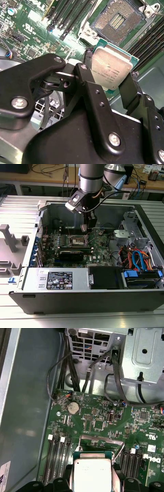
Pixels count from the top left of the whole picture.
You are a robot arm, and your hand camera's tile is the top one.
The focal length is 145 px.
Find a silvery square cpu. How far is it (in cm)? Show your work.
Pixel: (111, 70)
Edge pixels: (92, 54), (126, 76)
Apparent size = √((126 − 92)² + (76 − 54)²) = 40 px
Real size ≈ 4.3 cm
Distance = focal length × real size / apparent size = 145 × 4.3 / 40 = 15.6 cm
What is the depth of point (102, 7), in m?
0.191
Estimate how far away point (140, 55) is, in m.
0.227
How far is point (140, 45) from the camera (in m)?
0.217
